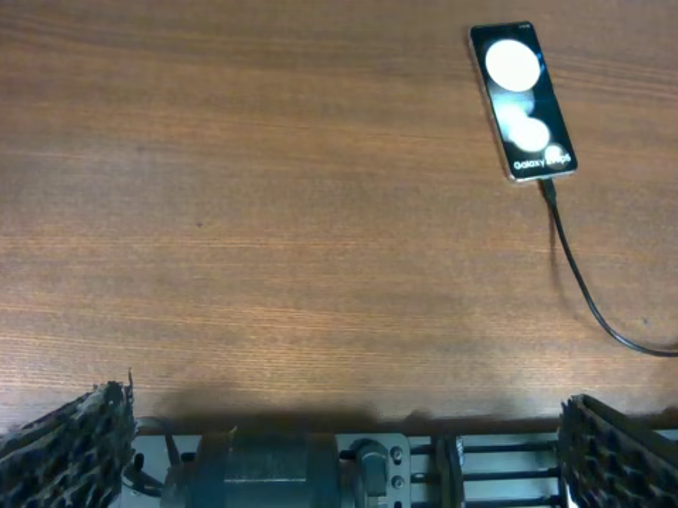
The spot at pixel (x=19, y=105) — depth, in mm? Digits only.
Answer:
392
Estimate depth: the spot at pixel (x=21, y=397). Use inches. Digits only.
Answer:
13.6
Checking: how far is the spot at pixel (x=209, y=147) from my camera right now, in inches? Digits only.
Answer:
15.8
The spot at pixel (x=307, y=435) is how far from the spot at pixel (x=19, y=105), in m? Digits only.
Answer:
0.371
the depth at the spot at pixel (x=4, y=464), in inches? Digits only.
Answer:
2.5
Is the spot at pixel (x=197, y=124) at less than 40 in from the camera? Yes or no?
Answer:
Yes.
